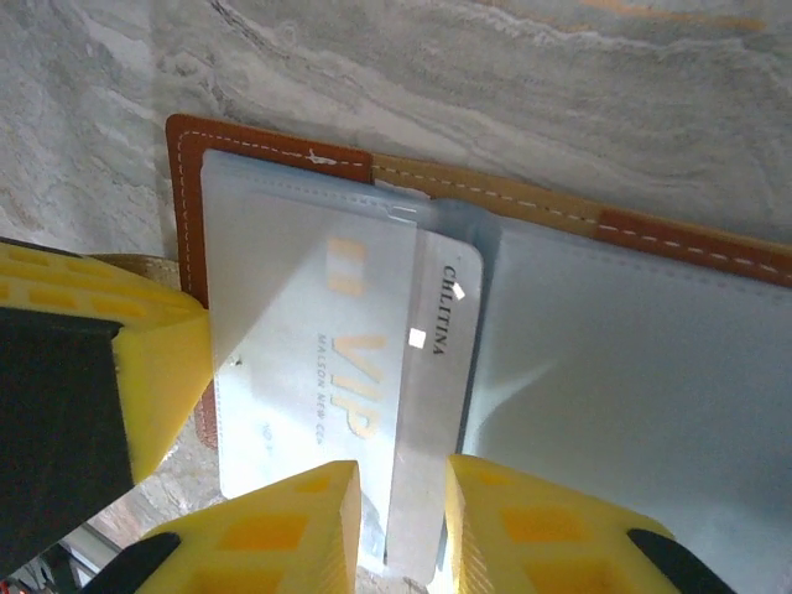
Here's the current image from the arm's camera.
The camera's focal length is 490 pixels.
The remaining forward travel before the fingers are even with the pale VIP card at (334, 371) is 2.0 cm.
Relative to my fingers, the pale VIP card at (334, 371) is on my left.
